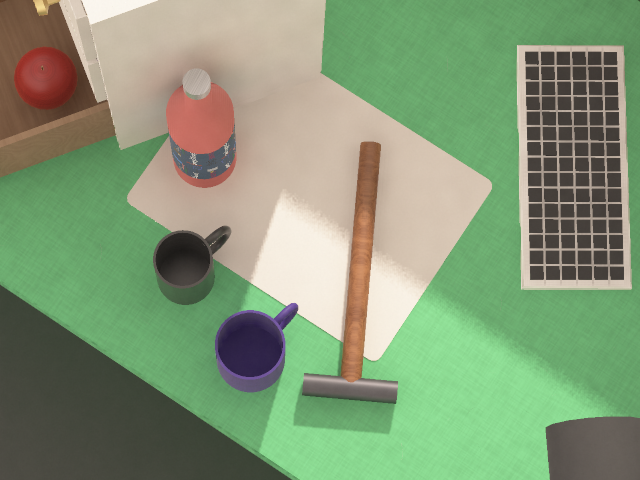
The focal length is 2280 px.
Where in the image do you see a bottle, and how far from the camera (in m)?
(201, 131), 2.526 m

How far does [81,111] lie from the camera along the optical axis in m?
2.618

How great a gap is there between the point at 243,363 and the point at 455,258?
28.2 centimetres

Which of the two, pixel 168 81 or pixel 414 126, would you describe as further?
pixel 414 126

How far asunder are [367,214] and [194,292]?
229 mm

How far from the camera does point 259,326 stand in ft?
8.781

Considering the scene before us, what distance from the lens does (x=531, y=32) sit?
2781 mm

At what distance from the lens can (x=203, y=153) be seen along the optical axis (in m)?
2.579

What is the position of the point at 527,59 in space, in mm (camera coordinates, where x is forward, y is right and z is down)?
(2755, 250, -218)

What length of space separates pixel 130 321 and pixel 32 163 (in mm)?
222

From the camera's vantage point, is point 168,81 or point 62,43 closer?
point 168,81

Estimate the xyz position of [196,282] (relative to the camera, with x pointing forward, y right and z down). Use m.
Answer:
(2.605, -0.141, 0.049)

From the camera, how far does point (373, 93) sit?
2.759 metres

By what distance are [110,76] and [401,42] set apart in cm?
45.6

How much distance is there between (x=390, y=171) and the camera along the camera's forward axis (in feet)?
8.975

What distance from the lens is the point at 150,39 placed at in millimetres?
2396

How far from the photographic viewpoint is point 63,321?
105.75 inches
